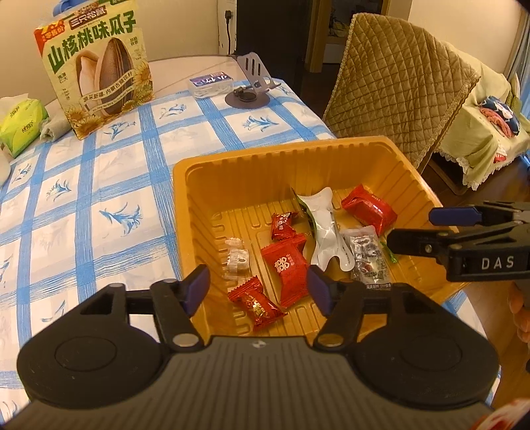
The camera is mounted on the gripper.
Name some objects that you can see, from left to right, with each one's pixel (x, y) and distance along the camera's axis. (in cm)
1. sunflower seed bag: [94, 56]; 29.5 cm
2. clear plastic box: [212, 84]; 44.3 cm
3. orange plastic tray: [218, 197]; 27.2 cm
4. clear snack packet: [238, 268]; 23.4 cm
5. red candy wrapper: [249, 295]; 21.1 cm
6. red candy wrapper: [282, 229]; 25.5 cm
7. red candy wrapper: [286, 256]; 22.9 cm
8. white plastic spout pouch: [330, 243]; 23.6 cm
9. red candy wrapper: [369, 209]; 26.5 cm
10. clear snack packet: [371, 268]; 22.4 cm
11. beige quilted chair cover: [396, 81]; 56.8 cm

